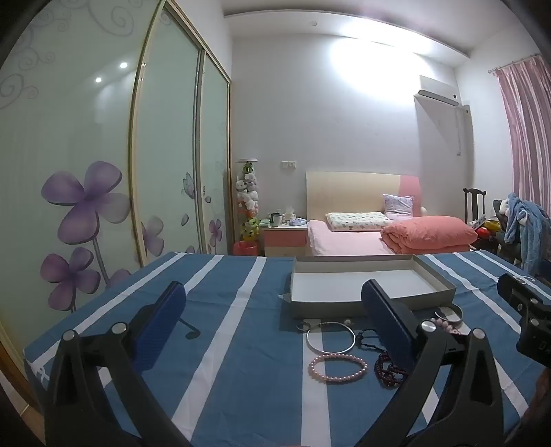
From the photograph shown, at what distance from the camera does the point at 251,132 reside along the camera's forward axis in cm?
230.6

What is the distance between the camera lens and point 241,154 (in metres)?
2.365

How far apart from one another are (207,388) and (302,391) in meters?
0.107

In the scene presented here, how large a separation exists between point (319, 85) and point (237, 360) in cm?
271.0

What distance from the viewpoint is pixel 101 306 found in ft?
0.964

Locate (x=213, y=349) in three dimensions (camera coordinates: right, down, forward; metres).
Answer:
(-0.084, 0.171, 0.244)

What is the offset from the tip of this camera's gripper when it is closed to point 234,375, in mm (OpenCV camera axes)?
(-48, 145, 70)

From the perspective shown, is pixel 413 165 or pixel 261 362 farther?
pixel 413 165

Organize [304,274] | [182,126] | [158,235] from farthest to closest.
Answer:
[182,126], [158,235], [304,274]

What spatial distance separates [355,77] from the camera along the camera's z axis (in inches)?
80.58

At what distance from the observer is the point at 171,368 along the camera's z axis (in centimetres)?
19.7

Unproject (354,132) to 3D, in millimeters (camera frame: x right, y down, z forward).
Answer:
(933, -1078, 2201)

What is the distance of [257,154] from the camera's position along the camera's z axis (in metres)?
2.352

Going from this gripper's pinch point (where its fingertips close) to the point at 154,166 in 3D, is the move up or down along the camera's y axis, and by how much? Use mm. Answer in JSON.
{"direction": "up", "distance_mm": 358}

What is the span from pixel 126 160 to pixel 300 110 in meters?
2.037

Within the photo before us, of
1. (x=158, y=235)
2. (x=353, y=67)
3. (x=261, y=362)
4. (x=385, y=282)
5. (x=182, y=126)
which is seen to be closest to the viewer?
(x=261, y=362)

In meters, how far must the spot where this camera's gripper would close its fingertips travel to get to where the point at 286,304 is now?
0.257

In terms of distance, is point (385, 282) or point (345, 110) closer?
point (385, 282)

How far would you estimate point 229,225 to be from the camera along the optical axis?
2.395m

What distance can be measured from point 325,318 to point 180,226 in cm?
128.5

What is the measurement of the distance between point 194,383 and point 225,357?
6.0 centimetres

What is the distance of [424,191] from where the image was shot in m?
2.235

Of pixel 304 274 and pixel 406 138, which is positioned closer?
pixel 304 274

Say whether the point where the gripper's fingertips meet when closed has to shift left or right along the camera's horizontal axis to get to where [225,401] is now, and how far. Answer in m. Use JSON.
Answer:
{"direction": "left", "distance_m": 0.053}

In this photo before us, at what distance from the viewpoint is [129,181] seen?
787 mm

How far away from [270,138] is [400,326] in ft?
8.095

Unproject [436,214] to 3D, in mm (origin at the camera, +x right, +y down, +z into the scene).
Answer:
(2199, -137, 2262)
